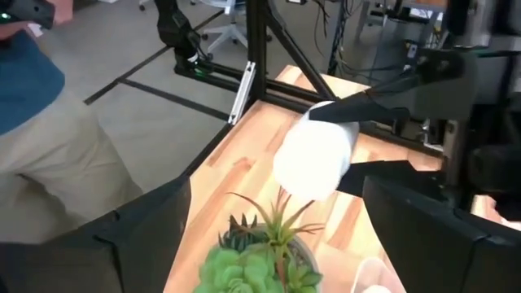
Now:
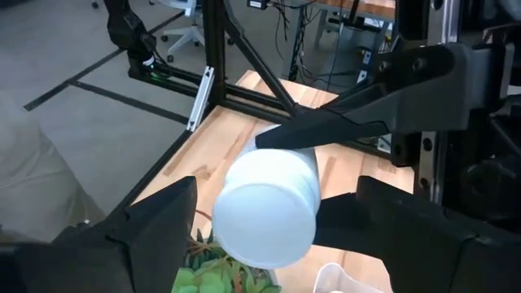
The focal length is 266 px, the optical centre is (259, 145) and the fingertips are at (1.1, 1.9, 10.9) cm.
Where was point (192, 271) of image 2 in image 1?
[237, 252]
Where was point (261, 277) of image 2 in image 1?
[303, 264]
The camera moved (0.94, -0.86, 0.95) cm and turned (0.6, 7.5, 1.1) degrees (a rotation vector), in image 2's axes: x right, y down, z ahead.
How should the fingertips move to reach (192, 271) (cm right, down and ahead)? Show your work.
Same point in image 1: (237, 252)
Lens distortion: small
Without the rotation = (237, 252) rotated by (-0.6, -7.5, -1.1) degrees = (203, 258)
Parallax in y = 258 - 271 = -13 px
Pixels from centre = 258 - 145 = 113 px
Depth = (focal length · move down - pixels from centre · move ahead) / parallax = (266 · (-0.86) - 113 · 0.95) / (-13) = (-228.76 - 107.35) / (-13) = -336.11 / (-13) = 25.9 cm
Right of the camera = (x - centre x) · depth / focal length = (192 - 259) · 25.9 / 266 = -6.5 cm
Down from the camera = (y - centre y) · depth / focal length = (271 - 145) · 25.9 / 266 = 12.3 cm
From the fingertips = (right, down, depth) - fingertips = (-6.5, 12.3, 25.9) - (1.1, 1.9, 10.9) = (-7.6, 10.4, 15.0) cm
If I closed now, would that point be between the fingertips? no
